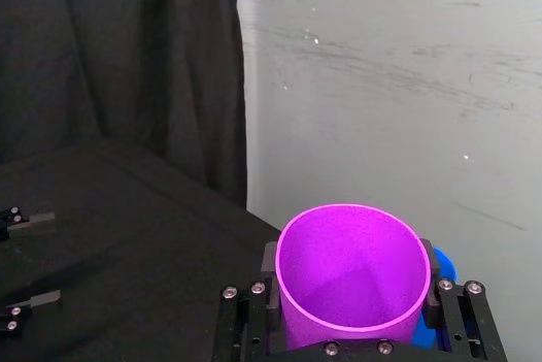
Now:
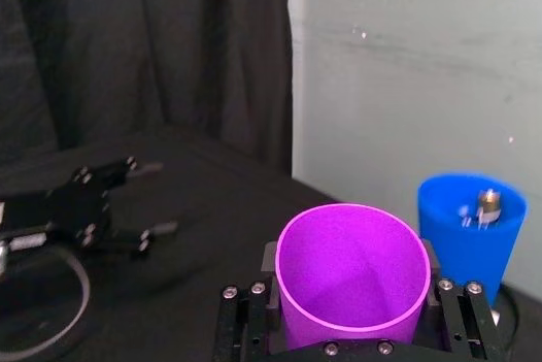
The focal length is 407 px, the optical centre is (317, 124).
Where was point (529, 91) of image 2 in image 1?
[484, 108]
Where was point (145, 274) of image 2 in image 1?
[38, 336]
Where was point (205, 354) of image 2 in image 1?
out of view
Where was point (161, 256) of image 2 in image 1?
[62, 309]
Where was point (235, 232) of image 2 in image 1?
[154, 275]
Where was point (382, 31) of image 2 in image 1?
[335, 38]
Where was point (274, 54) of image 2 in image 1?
[223, 59]
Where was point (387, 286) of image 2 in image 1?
moved
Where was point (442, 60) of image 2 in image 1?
[396, 71]
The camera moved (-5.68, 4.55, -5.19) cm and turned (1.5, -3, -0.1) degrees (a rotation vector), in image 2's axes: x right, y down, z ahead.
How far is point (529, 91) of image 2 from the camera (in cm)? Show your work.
In image 1: (484, 108)
Lens distortion: small
Corrected for the turn = (484, 108) rotated by (-1.5, 3, 0.1) degrees = (509, 119)
Disparity in y = 119 - 91 = 28 px
Pixels from centre = 119 - 124 = -5 px
Depth = (focal length · move down - pixels from centre · move ahead) / disparity = (407 · 4.55 - (-5) · (-5.19)) / 28 = (1851.85 - 25.95) / 28 = 1825.9 / 28 = 65.2 cm
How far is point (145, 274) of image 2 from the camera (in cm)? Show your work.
In image 1: (38, 336)
Lens distortion: small
Corrected for the turn = (38, 336) rotated by (-1.5, 3, 0.1) degrees = (64, 342)
Disparity in x = 64 - 145 = -81 px
Pixels from centre = 64 - 317 = -253 px
Depth = (focal length · move right - pixels from centre · move ahead) / disparity = (407 · (-5.68) - (-253) · (-5.19)) / (-81) = (-2311.76 - 1313.07) / (-81) = -3624.83 / (-81) = 44.8 cm
